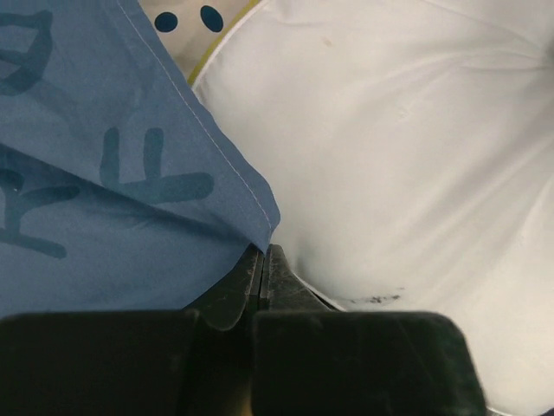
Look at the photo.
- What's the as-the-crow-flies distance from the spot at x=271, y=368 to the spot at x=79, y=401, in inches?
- about 0.7 in
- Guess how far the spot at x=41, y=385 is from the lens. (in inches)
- about 1.2 in
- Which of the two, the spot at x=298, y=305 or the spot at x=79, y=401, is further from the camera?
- the spot at x=298, y=305
